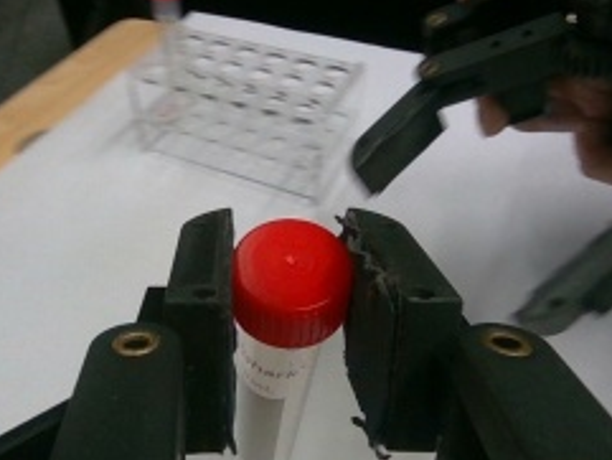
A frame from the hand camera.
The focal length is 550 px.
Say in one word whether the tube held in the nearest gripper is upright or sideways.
Upright
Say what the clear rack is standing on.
The clear rack is standing on a white surface.
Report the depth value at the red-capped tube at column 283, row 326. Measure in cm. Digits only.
8.7
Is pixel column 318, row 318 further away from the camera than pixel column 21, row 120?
no
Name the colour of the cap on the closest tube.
The cap on the closest tube is red.
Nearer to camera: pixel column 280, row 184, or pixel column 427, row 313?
pixel column 427, row 313
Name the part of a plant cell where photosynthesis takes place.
The chloroplast
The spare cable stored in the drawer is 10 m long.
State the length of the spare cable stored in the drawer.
The spare cable is 10 m long.
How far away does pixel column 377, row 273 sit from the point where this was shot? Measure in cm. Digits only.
8.3
